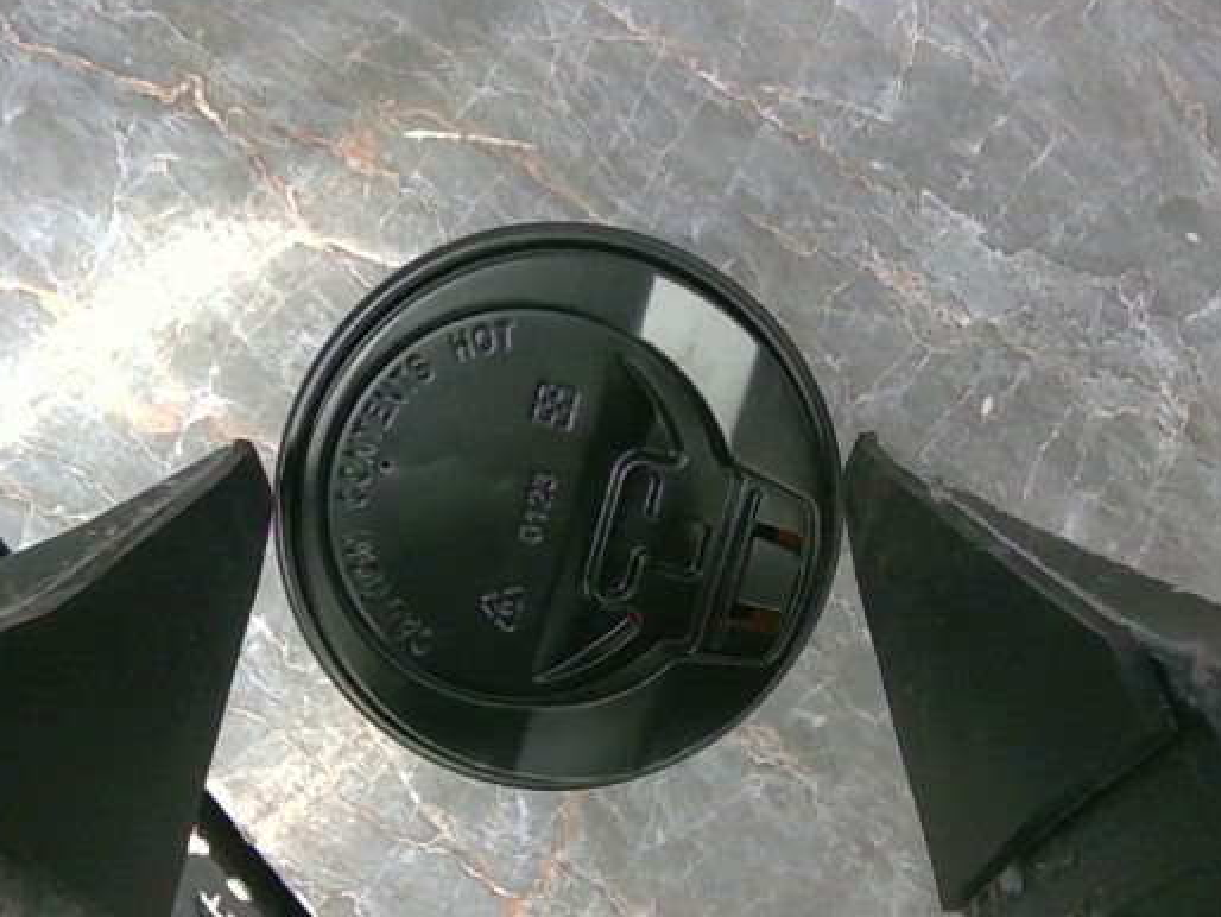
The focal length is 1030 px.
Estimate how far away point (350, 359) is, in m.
0.15
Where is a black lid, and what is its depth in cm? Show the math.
Position in the image: (559, 530)
Edges: (559, 226), (559, 787)
Size in pixels = 787 - 226 = 561 px
True size ≈ 8.4 cm
Distance from the camera = focal length × true size / size in pixels = 1030 × 8.4 / 561 = 15.4 cm
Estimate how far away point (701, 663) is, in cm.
15.0
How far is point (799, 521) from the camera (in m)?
0.15
